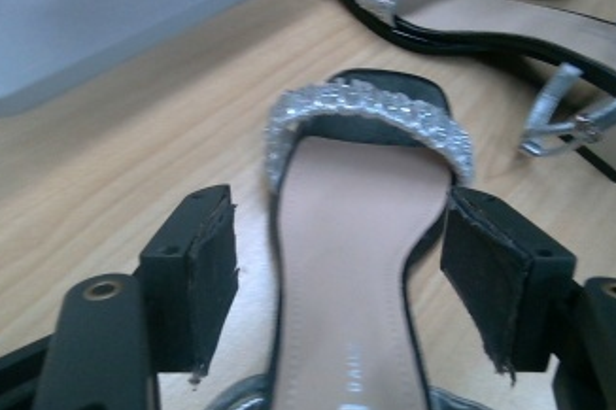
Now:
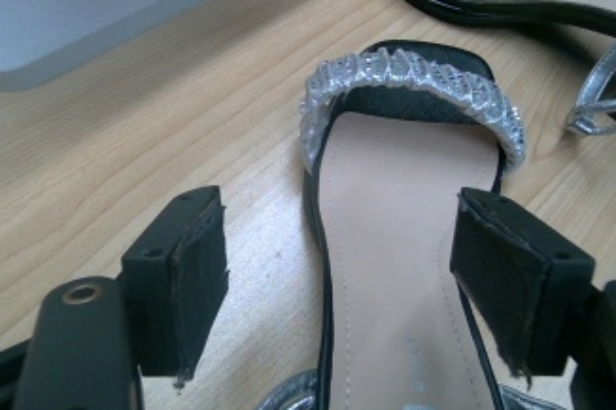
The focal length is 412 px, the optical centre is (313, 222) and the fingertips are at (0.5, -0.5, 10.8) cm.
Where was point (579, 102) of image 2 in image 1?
[526, 127]
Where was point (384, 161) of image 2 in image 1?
[343, 182]
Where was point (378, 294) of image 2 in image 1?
[327, 305]
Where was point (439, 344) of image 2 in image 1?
[379, 350]
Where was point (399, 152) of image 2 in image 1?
[358, 173]
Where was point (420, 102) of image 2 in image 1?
[374, 128]
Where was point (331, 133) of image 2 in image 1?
[294, 156]
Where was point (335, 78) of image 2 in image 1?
[294, 107]
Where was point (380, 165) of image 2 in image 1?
[339, 186]
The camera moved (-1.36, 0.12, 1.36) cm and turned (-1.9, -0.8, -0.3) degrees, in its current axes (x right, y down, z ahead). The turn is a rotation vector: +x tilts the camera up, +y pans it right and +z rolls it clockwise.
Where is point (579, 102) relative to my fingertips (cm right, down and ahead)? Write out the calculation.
Match in image 1: (526, 127)
Lens distortion: small
With the camera's turn undone = (526, 127) rotated by (1.9, 0.8, 0.3) degrees = (536, 113)
Parallax in x = 536 - 579 = -43 px
Pixels from centre = 536 - 313 = 223 px
Depth = (focal length * move right - pixels from centre * move ahead) / parallax = (412 * (-1.36) - 223 * 1.36) / (-43) = (-560.32 - 303.28) / (-43) = -863.6 / (-43) = 20.1 cm
Right of the camera = (x - centre x) * depth / focal length = (579 - 313) * 20.1 / 412 = 13.0 cm
Down from the camera = (y - centre y) * depth / focal length = (102 - 222) * 20.1 / 412 = -5.9 cm
From the fingertips = (right, down, depth) - fingertips = (13.0, -5.9, 20.1) - (0.5, -0.5, 10.8) = (12.5, -5.4, 9.3) cm
Between the fingers? no
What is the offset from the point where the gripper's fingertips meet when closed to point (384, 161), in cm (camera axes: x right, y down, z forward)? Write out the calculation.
Match in image 1: (343, 182)
Lens distortion: small
With the camera's turn undone = (343, 182) rotated by (1.9, 0.8, 0.3) degrees = (349, 168)
Parallax in x = 349 - 384 = -35 px
Pixels from centre = 349 - 313 = 36 px
Depth = (focal length * move right - pixels from centre * move ahead) / parallax = (412 * (-1.36) - 36 * 1.36) / (-35) = (-560.32 - 48.96) / (-35) = -609.28 / (-35) = 17.4 cm
Right of the camera = (x - centre x) * depth / focal length = (384 - 313) * 17.4 / 412 = 3.0 cm
Down from the camera = (y - centre y) * depth / focal length = (161 - 222) * 17.4 / 412 = -2.6 cm
From the fingertips = (right, down, depth) - fingertips = (3.0, -2.6, 17.4) - (0.5, -0.5, 10.8) = (2.5, -2.1, 6.6) cm
Between the fingers? no
